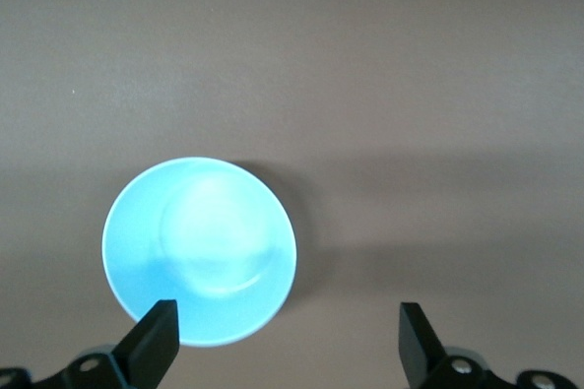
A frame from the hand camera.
How far to go forward till I'm level with the light blue bowl at (198, 234) in inches? Reply in plain English.
In the pointing direction, the distance still to close between the jaws and the light blue bowl at (198, 234) is 4.2 inches.
To point the jaws dead-on at the light blue bowl at (198, 234), how much should they move horizontally and vertically in the gripper frame in inches? Reply in plain English.
The horizontal and vertical correction to target the light blue bowl at (198, 234) is 2.9 inches to the left and 0.1 inches up.
